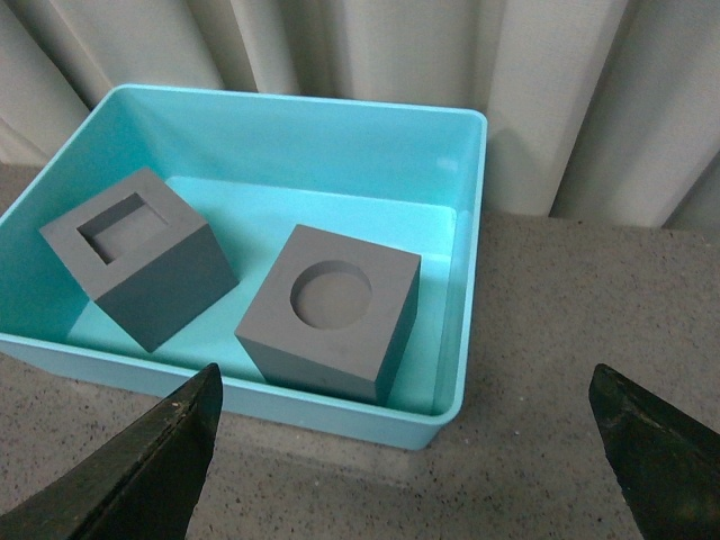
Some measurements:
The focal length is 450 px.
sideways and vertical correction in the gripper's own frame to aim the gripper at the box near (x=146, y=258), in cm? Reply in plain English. The alignment correction needed for the box near (x=146, y=258) in the end effector's frame is 15.3 cm to the left and 7.1 cm down.
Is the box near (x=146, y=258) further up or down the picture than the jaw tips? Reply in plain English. In the picture, the box near (x=146, y=258) appears further up.
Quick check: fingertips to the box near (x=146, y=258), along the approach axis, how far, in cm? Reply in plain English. Around 19.1 cm to go.
